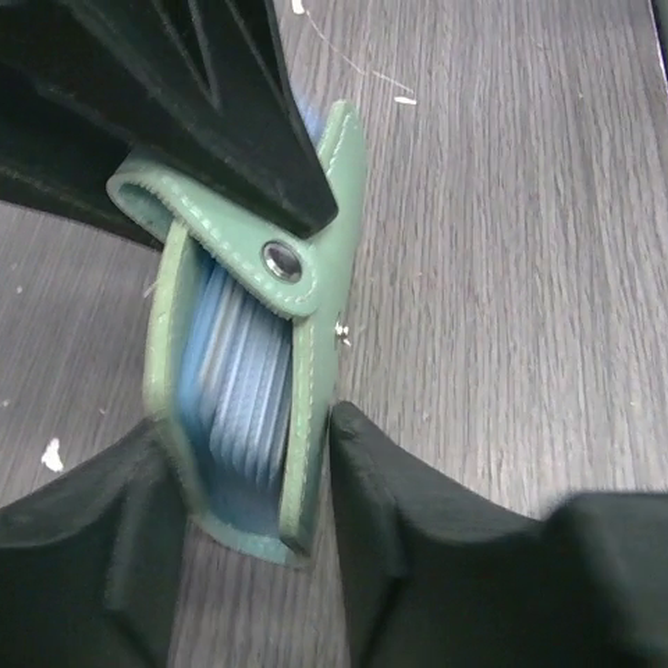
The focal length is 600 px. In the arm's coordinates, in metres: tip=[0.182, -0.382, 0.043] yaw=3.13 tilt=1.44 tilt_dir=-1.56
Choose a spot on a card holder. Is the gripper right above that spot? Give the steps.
Card holder: at (240, 355)
Where the gripper would land: (260, 409)
Error right in the picture ≈ 0.003 m
Error up in the picture ≈ -0.007 m (measured parallel to the ground, though from here the point appears above the landing spot)
Picture right, in the arm's axes = (cos(yaw), sin(yaw)) = (cos(3.13), sin(3.13)) = (-1.000, 0.012)
Picture up, in the arm's axes = (-sin(yaw), cos(yaw)) = (-0.012, -1.000)
Move = error right × picture right + error up × picture up = 0.003 × (-1.000, 0.012) + (-0.007) × (-0.012, -1.000) = (-0.003, 0.007) m
New position = tip + move = (0.182, -0.382) + (-0.003, 0.007) = (0.179, -0.375) m
Length of the move = √((-0.003)² + 0.007²) = 0.008 m
Lined up (within 0.02 m)? 0.008 < 0.02, so yes
